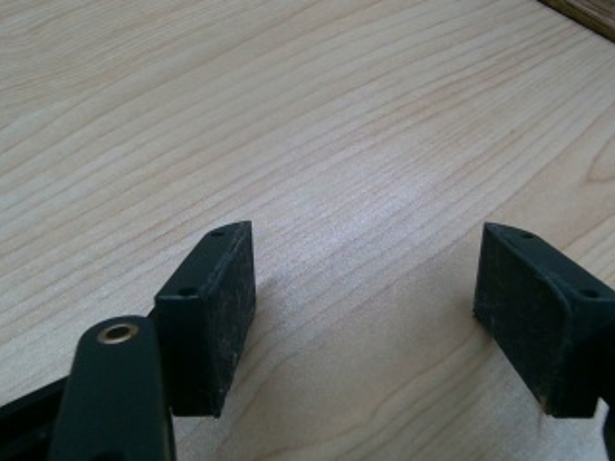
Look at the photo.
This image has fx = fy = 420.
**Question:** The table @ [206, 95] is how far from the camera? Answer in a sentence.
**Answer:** The table @ [206, 95] sits 191 mm from the camera.

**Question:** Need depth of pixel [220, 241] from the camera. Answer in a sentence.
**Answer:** Looking through the camera, pixel [220, 241] is about 91 mm away.

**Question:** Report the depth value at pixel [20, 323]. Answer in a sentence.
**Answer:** The estimated depth of pixel [20, 323] from the camera is 127 mm.

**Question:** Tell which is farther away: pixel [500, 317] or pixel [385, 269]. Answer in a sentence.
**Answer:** From the camera's viewpoint, the farther of pixel [500, 317] and pixel [385, 269] is pixel [385, 269].

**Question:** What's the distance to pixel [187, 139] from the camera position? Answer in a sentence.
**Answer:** The camera sees pixel [187, 139] at a depth of 168 mm.

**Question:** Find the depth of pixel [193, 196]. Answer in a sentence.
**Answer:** The distance from the camera to pixel [193, 196] comes out to 150 mm.

